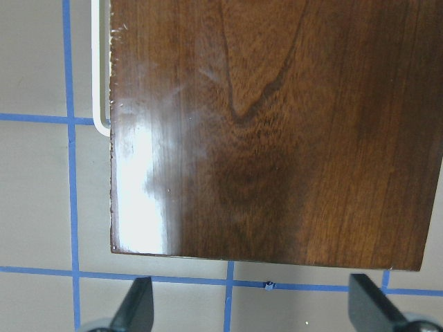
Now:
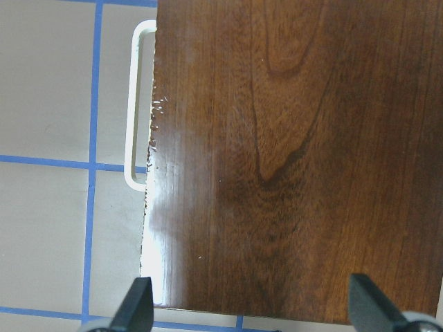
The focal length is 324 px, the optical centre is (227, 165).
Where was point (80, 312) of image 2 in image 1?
[71, 268]
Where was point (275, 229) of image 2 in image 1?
[251, 169]
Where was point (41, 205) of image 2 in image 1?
[21, 163]
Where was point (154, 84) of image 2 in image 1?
[111, 10]
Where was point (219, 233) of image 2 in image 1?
[191, 175]
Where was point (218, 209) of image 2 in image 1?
[189, 149]
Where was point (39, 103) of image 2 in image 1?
[9, 54]
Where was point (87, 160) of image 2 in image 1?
[65, 115]
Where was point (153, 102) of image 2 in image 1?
[111, 31]
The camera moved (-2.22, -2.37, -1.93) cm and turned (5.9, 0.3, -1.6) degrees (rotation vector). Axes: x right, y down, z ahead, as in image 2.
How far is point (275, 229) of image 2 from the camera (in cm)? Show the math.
Same point in image 1: (251, 169)
Lens distortion: small
Without the rotation = (251, 169) rotated by (-5.9, -0.3, 1.6) degrees = (249, 203)
Shift in x = 249 - 275 = -26 px
Pixels from centre = 249 - 227 = 22 px
Depth = (focal length * move right - pixels from centre * move ahead) / shift = (324 * (-2.22) - 22 * (-1.93)) / (-26) = (-719.28 - (-42.46)) / (-26) = -676.82 / (-26) = 26.0 cm
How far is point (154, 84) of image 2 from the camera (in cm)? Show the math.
Same point in image 1: (111, 10)
Lens distortion: small
Without the rotation = (111, 10) rotated by (-5.9, -0.3, 1.6) degrees = (118, 46)
Shift in y = 46 - 84 = -38 px
Pixels from centre = 46 - 165 = -119 px
Depth = (focal length * move down - pixels from centre * move ahead) / shift = (324 * (-2.37) - (-119) * (-1.93)) / (-38) = (-767.88 - 229.67) / (-38) = -997.55 / (-38) = 26.3 cm
